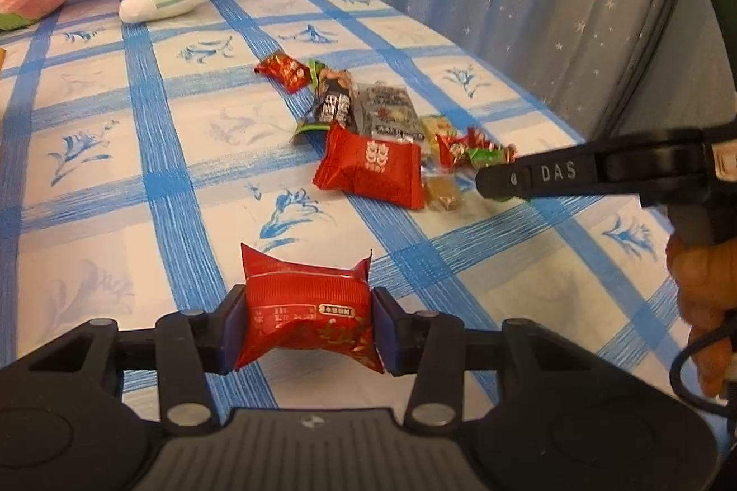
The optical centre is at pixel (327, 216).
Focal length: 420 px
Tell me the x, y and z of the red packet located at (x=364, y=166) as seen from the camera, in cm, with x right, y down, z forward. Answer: (3.1, -1.6, 24.4)
